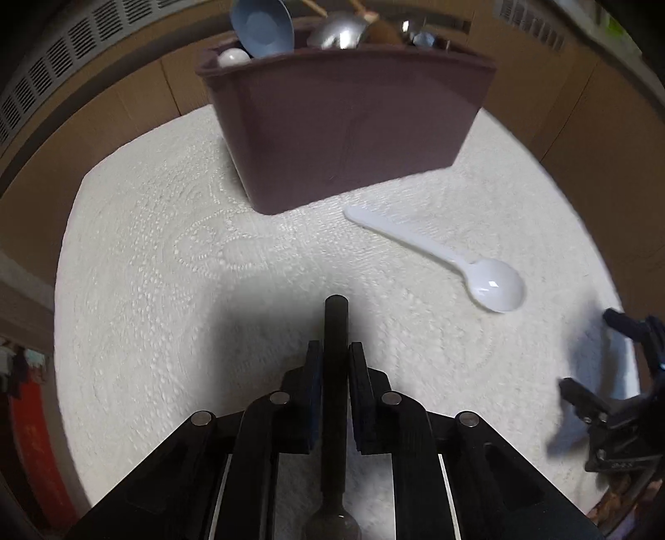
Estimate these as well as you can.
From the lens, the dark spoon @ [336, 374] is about 4.7 in away.
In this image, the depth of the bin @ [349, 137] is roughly 5.1 in.
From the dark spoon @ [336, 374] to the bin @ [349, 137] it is 5.0 in.
